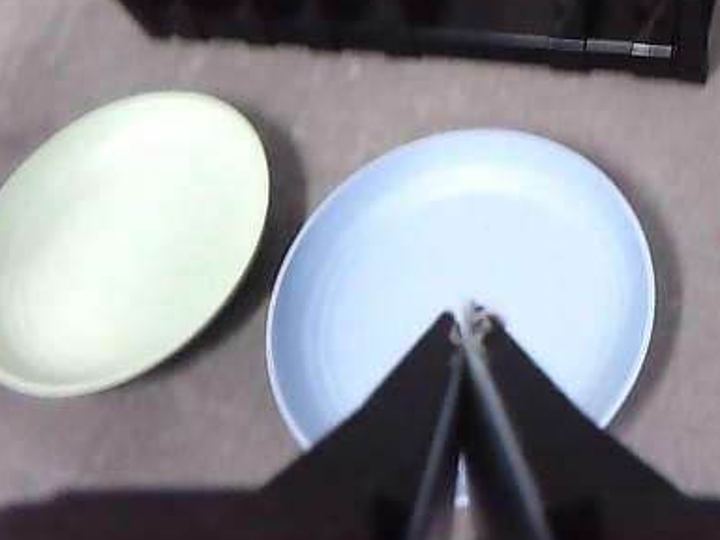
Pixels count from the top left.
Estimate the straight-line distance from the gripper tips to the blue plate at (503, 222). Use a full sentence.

The blue plate at (503, 222) is located 13.2 inches from the end effector's fingertips.

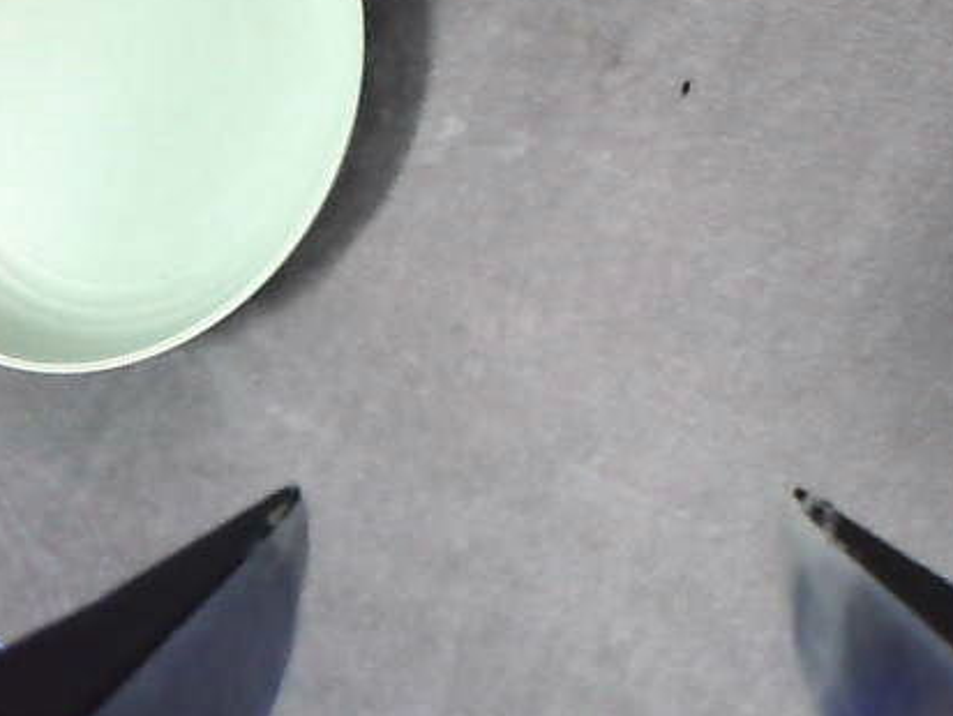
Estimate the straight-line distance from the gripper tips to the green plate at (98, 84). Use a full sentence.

The green plate at (98, 84) is located 11.9 inches from the end effector's fingertips.

